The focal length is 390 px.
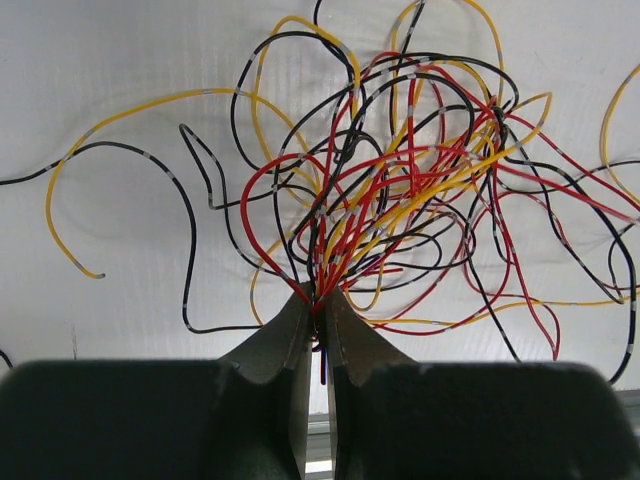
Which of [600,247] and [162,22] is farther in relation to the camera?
[600,247]

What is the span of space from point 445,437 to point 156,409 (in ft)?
0.07

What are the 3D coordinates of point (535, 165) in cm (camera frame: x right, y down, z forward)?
(12.4, -4.6, 19.8)

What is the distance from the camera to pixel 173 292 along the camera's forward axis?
0.635ft

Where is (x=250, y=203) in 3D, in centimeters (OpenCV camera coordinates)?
(-2.5, -2.2, 18.1)

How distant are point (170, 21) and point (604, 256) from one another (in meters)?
0.27

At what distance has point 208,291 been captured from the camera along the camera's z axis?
19.6cm

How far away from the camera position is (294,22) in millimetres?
155

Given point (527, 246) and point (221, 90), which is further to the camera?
point (527, 246)

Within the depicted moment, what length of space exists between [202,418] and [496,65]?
20.0 cm

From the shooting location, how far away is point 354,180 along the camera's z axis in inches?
6.93

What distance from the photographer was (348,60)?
6.39 inches

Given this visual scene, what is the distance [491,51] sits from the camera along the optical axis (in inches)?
6.74

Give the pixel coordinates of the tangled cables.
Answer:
(400,189)

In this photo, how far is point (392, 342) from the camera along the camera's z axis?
23.0 cm

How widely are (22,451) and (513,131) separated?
0.22 m

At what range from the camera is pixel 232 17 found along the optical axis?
150 millimetres
